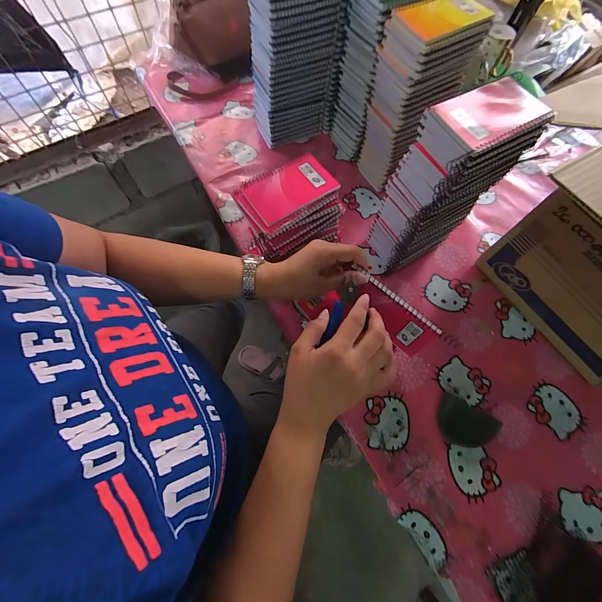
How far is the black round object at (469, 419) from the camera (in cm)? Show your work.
Edge pixels: (439, 401), (498, 433)
Real size ~ 10.6 cm
Apparent size = sqrt((498 - 439)**2 + (433 - 401)**2) = 67 px
Focal length ~ 300 px
Distance from the camera = focal length * real size / apparent size = 300 * 10.6 / 67 = 47.5 cm
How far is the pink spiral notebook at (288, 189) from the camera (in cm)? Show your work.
Edge pixels: (250, 215), (330, 174)
Real size ~ 13.7 cm
Apparent size = sqrt((330 - 250)**2 + (215 - 174)**2) = 90 px
Distance from the camera = focal length * real size / apparent size = 300 * 13.7 / 90 = 45.7 cm
